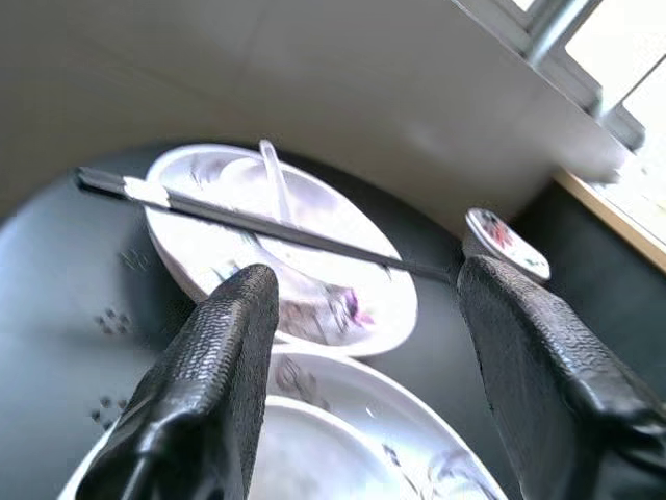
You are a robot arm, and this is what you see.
Measured from the camera, the plate located at (303, 251) is 0.27 m away.
Measured from the camera, the surface at (273, 186) is 0.33 m away.
Given the surface at (324, 226) and the surface at (482, 354), the farther one from the lens is the surface at (324, 226).
The real-world distance between the surface at (309, 455) and the plate located at (303, 251) is approximately 0.13 m.
Between the surface at (145, 347) and the surface at (245, 76), the one lying at greater depth is the surface at (245, 76).
Seen from the camera, the surface at (486, 265) lies at a depth of 0.10 m.
